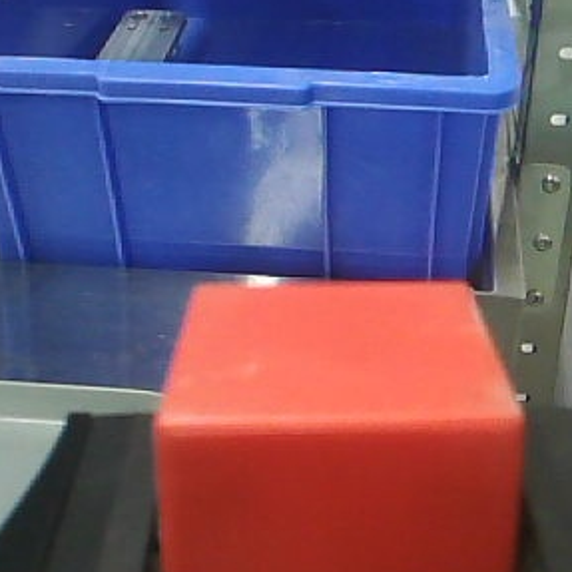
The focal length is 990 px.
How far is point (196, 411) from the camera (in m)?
0.084
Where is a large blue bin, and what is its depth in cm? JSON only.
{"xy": [313, 138], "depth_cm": 57.3}
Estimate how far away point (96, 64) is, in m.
0.563
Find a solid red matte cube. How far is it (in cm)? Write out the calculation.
Position in the image: (339, 423)
Edges: (160, 499), (519, 499)
Size in the image = 519 - 160 = 359 px
Actual size ≈ 3.2 cm
Depth = focal length · actual size / size in the image = 990 · 3.2 / 359 = 8.8 cm
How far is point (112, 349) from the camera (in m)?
0.553
